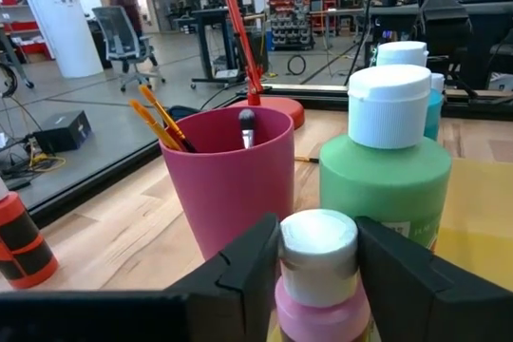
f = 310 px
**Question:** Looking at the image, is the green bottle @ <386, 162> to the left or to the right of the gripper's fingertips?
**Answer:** right

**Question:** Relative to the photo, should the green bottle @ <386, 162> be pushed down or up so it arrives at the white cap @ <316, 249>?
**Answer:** down

